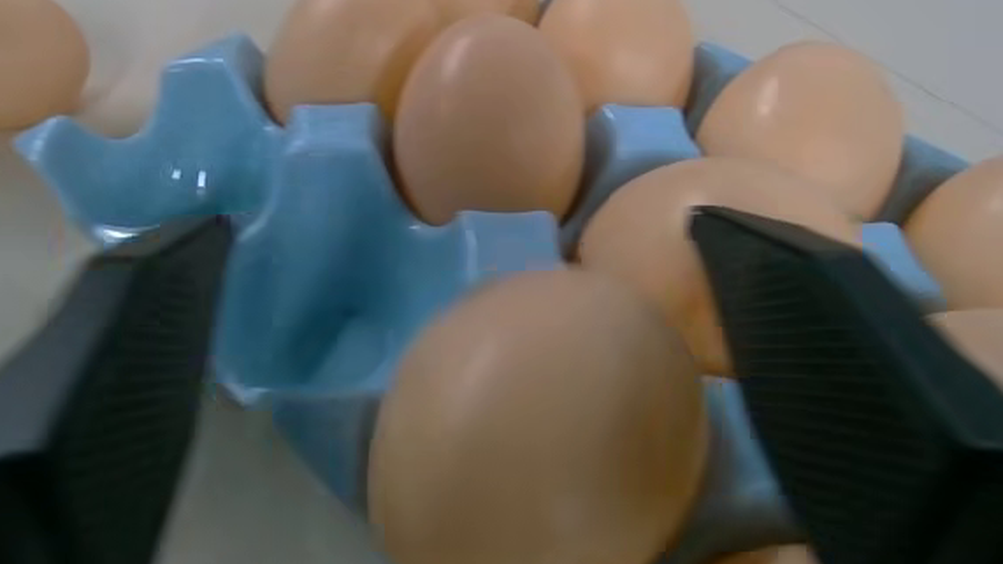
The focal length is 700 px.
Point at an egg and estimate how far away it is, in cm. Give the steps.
Position in the image: (540, 441)
Opposite edges: (375, 438), (707, 438)
Size in the image = 707 - 375 = 332 px
Physical size ~ 4.4 cm
Depth = focal length * physical size / size in the image = 700 * 4.4 / 332 = 9.3 cm
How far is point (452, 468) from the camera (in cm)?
8.5
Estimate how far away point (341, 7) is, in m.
0.173
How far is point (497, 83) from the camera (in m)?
0.144
